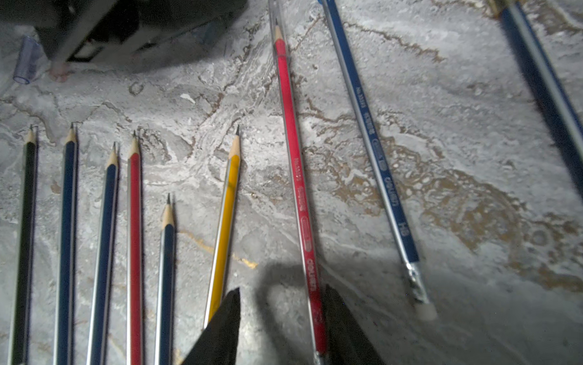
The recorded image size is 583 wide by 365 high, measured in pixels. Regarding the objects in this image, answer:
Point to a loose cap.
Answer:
(26, 60)

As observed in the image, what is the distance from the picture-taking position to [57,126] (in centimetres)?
17.9

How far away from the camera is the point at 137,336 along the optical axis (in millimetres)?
117

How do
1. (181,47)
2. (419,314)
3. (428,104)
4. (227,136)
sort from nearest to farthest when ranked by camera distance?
(419,314), (428,104), (227,136), (181,47)

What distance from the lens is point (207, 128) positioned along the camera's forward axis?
0.14 meters

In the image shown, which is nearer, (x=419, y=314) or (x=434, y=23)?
(x=419, y=314)

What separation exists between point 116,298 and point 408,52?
0.21 meters

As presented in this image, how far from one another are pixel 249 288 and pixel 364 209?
0.07 meters

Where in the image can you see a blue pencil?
(377,151)

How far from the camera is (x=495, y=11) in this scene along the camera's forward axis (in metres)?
0.11

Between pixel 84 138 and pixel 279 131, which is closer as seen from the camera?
pixel 279 131

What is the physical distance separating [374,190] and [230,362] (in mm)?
86

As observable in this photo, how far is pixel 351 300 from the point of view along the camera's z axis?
0.10 meters

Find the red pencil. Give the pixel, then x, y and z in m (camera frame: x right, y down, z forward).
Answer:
(293, 164), at (0.001, -0.009, 0.115)

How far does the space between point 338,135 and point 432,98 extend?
4.8cm

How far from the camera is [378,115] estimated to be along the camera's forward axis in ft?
0.38

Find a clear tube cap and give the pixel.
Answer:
(275, 10)

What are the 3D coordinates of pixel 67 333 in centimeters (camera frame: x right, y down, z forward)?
(-13.8, 8.7, 13.0)

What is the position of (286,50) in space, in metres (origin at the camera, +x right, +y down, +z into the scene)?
(-0.003, -0.078, 0.137)

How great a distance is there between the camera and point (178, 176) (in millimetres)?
137

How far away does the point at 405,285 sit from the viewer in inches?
3.76
